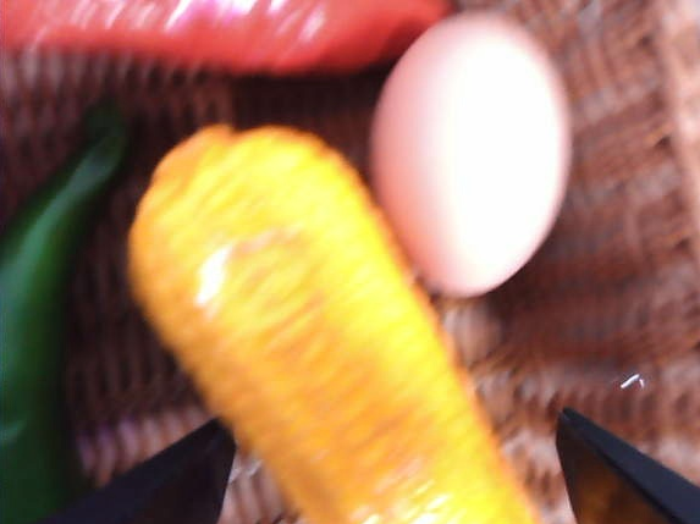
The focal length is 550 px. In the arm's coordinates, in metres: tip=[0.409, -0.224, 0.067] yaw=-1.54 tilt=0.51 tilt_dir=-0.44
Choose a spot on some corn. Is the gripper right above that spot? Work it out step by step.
Corn: at (326, 404)
Where the gripper would land: (402, 427)
Error right in the image ≈ -0.019 m
Error up in the image ≈ 0.008 m
Image right, in the arm's axes = (cos(yaw), sin(yaw)) = (cos(-1.54), sin(-1.54)) = (0.031, -1.000)
Image up, in the arm's axes = (-sin(yaw), cos(yaw)) = (1.000, 0.031)
Move = error right × image right + error up × image up = -0.019 × (0.031, -1.000) + 0.008 × (1.000, 0.031) = (0.007, 0.019) m
New position = tip + move = (0.409, -0.224) + (0.007, 0.019) = (0.416, -0.205) m
Distance to move = √(0.007² + 0.019²) = 0.02025 m
Lined up (within 0.02 m)? 0.02025 ≥ 0.02, so no
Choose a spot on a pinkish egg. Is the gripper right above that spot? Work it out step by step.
Pinkish egg: at (472, 154)
Where the gripper would land: (402, 427)
Error right in the image ≈ 0.013 m
Error up in the image ≈ 0.059 m
Image right, in the arm's axes = (cos(yaw), sin(yaw)) = (cos(-1.54), sin(-1.54)) = (0.031, -1.000)
Image up, in the arm's axes = (-sin(yaw), cos(yaw)) = (1.000, 0.031)
Move = error right × image right + error up × image up = 0.013 × (0.031, -1.000) + 0.059 × (1.000, 0.031) = (0.059, -0.011) m
New position = tip + move = (0.409, -0.224) + (0.059, -0.011) = (0.468, -0.235) m
Distance to move = √(0.059² + (-0.011)²) = 0.060 m
Lined up (within 0.02 m)? 0.060 ≥ 0.02, so no
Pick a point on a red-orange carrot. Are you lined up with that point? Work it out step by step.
Red-orange carrot: at (229, 31)
Where the gripper would land: (402, 427)
Error right in the image ≈ -0.038 m
Error up in the image ≈ 0.083 m
Image right, in the arm's axes = (cos(yaw), sin(yaw)) = (cos(-1.54), sin(-1.54)) = (0.031, -1.000)
Image up, in the arm's axes = (-sin(yaw), cos(yaw)) = (1.000, 0.031)
Move = error right × image right + error up × image up = -0.038 × (0.031, -1.000) + 0.083 × (1.000, 0.031) = (0.082, 0.041) m
New position = tip + move = (0.409, -0.224) + (0.082, 0.041) = (0.491, -0.183) m
Distance to move = √(0.082² + 0.041²) = 0.092 m
Lined up (within 0.02 m)? 0.092 ≥ 0.02, so no
